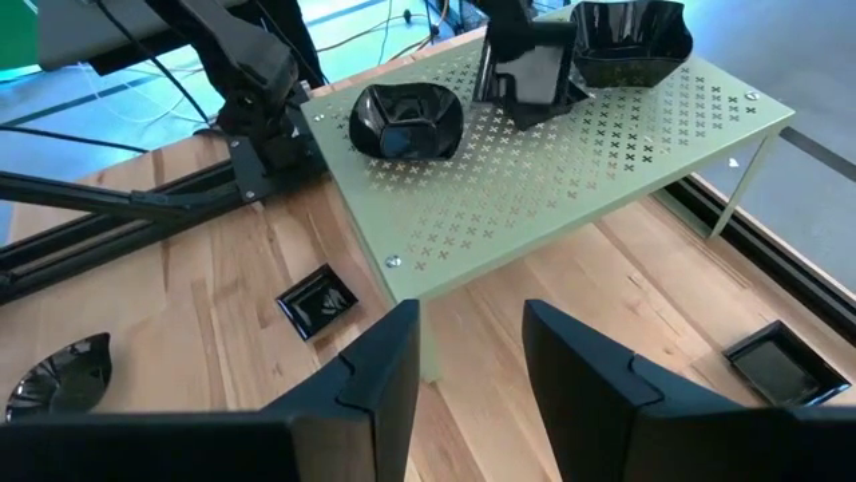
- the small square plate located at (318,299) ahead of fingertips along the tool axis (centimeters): 28.5
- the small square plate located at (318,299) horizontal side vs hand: left
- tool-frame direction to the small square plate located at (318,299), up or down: down
